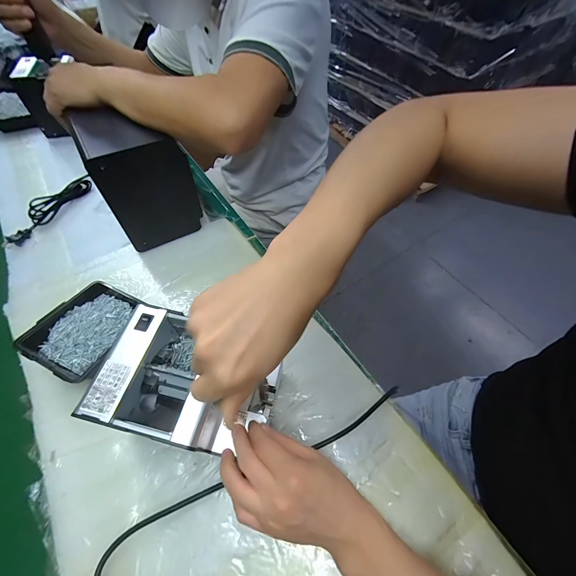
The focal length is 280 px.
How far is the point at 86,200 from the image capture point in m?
0.606

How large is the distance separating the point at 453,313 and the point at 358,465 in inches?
47.92

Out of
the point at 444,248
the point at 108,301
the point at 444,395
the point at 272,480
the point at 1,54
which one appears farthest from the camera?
the point at 444,248

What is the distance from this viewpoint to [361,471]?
0.361 m

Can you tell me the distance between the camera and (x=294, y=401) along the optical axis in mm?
405

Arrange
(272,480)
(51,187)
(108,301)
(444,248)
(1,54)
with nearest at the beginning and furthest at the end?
(272,480), (108,301), (51,187), (1,54), (444,248)

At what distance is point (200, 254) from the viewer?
546 millimetres

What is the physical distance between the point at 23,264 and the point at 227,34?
57.9 cm

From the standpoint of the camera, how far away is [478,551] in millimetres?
325

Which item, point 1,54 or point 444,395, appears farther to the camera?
point 1,54

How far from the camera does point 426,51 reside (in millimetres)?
1263

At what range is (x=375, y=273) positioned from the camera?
1.486m

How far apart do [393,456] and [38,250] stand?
713 millimetres

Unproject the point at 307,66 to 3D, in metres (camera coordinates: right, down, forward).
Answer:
(0.035, -0.393, 0.494)

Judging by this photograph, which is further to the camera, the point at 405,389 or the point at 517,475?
the point at 405,389

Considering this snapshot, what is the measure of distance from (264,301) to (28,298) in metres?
0.513

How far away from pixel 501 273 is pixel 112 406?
190.4 cm

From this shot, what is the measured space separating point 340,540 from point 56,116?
2.346 ft

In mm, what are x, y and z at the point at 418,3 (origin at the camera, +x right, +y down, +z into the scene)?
(547, -1196, 1167)

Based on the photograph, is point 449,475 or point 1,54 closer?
point 449,475

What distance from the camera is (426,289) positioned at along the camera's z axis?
1431 millimetres

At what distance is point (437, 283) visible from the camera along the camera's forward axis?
145.9cm

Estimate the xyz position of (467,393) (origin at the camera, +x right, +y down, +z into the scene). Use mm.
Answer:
(322, 190, 498)
